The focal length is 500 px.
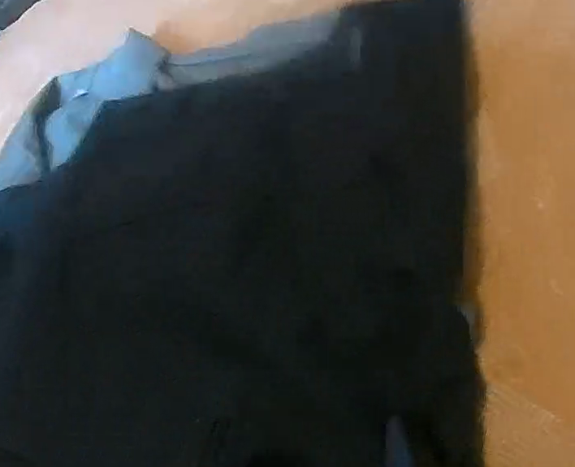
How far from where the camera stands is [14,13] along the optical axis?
2.021 metres

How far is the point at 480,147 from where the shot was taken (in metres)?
0.149

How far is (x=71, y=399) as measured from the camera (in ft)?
0.492

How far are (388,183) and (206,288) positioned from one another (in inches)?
2.44

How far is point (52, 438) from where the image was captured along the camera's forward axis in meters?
0.147

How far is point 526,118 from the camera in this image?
0.146m

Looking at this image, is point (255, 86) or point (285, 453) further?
point (255, 86)

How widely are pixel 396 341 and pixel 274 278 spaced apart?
0.134 ft

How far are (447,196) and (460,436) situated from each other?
65 mm

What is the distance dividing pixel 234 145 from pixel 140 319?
0.227 ft

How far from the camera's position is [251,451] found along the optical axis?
0.385 ft

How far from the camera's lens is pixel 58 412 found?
15.0cm

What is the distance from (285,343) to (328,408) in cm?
2.2

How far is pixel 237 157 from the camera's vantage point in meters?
0.172

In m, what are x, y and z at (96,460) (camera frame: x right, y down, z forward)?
(-0.062, 0.069, 0.137)

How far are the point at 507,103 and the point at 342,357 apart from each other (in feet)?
0.338

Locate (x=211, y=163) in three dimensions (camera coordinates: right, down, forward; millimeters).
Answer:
(-27, -25, 176)

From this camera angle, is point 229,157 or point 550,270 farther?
point 229,157

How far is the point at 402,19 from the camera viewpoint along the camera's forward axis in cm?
18.8

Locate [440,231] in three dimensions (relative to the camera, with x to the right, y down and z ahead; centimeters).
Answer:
(4.1, -0.1, 12.8)
